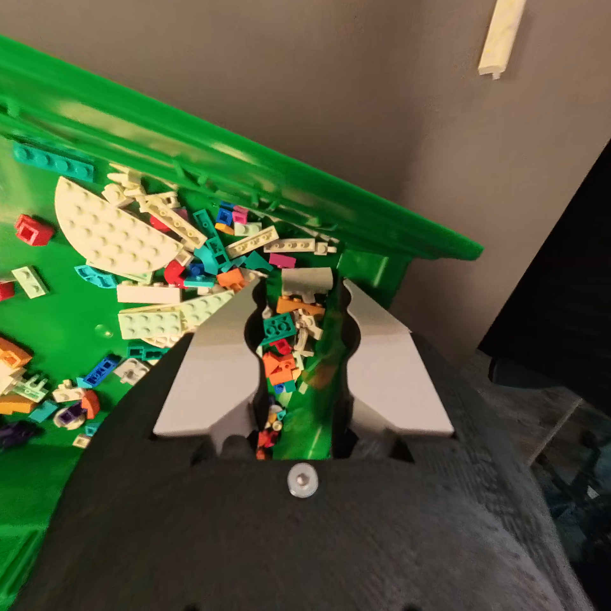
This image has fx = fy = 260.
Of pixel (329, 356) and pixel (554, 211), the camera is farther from pixel (554, 211).
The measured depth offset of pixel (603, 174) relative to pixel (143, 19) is eight centimetres.
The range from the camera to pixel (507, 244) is twenty centimetres.
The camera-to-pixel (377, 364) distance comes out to eight centimetres.
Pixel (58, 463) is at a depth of sixteen centimetres.
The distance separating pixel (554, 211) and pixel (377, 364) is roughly twenty-three centimetres.
